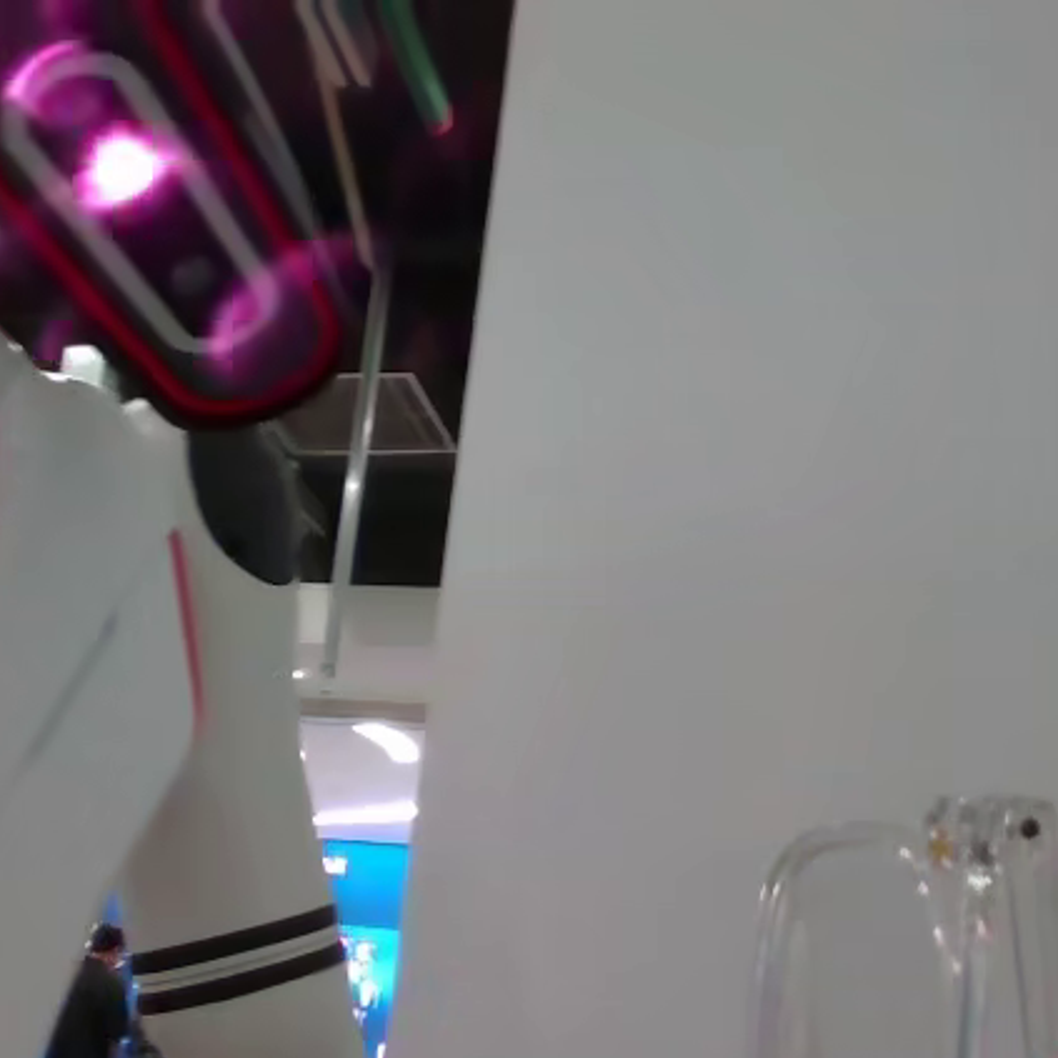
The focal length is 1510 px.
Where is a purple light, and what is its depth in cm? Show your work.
Pixel: (126, 163)
Endpoints: (85, 203), (147, 141)
Apparent span = √((147 − 85)² + (203 − 141)²) = 88 px
Actual span ≈ 1.5 cm
Depth = focal length × actual span ÷ apparent span = 1510 × 1.5 ÷ 88 = 25.7 cm
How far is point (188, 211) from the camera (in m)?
0.268
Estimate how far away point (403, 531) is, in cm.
360.0
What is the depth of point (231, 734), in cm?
44.6
